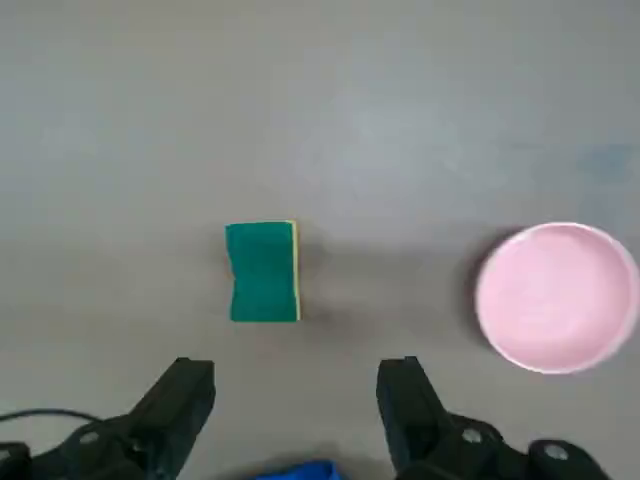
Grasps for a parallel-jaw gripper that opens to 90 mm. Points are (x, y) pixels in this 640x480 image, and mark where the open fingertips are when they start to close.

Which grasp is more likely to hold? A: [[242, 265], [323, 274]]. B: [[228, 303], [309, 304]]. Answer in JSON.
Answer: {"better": "B", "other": "finger_hits_object"}

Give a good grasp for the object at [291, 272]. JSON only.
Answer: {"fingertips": [[226, 270], [309, 269]]}

